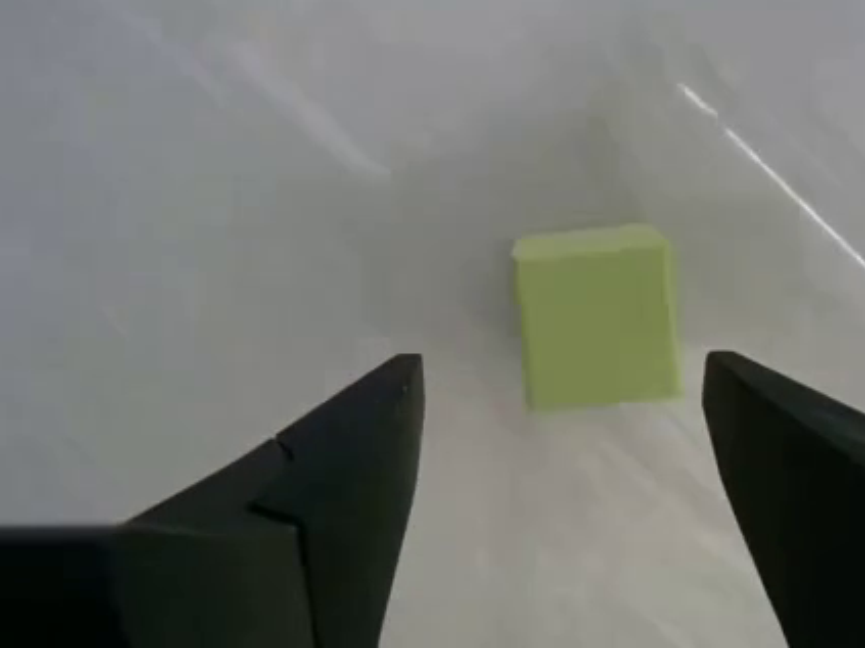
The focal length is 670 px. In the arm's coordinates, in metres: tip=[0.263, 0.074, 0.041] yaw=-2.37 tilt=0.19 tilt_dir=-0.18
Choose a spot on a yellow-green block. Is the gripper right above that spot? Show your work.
Yellow-green block: at (596, 313)
Where the gripper would land: (582, 350)
Error right in the picture ≈ 0.002 m
Error up in the picture ≈ 0.008 m
Picture right, in the arm's axes = (cos(yaw), sin(yaw)) = (cos(-2.37), sin(-2.37)) = (-0.717, -0.697)
Picture up, in the arm's axes = (-sin(yaw), cos(yaw)) = (0.697, -0.717)
Move = error right × picture right + error up × picture up = 0.002 × (-0.717, -0.697) + 0.008 × (0.697, -0.717) = (0.004, -0.007) m
New position = tip + move = (0.263, 0.074) + (0.004, -0.007) = (0.267, 0.067) m
Length of the move = √(0.004² + (-0.007)²) = 0.008 m
Lined up (within 0.02 m)? 0.008 < 0.02, so yes
